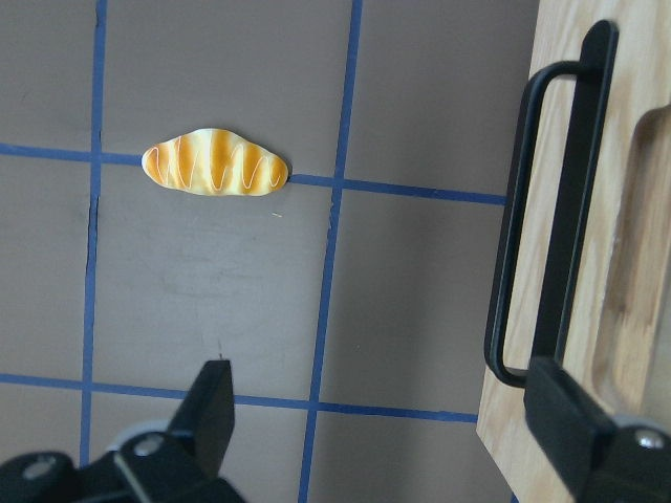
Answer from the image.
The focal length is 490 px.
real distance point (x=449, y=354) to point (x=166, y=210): 33.1 cm
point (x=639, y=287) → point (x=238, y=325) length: 38.7 cm
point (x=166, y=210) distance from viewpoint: 49.1 cm
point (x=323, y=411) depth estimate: 53.1 cm
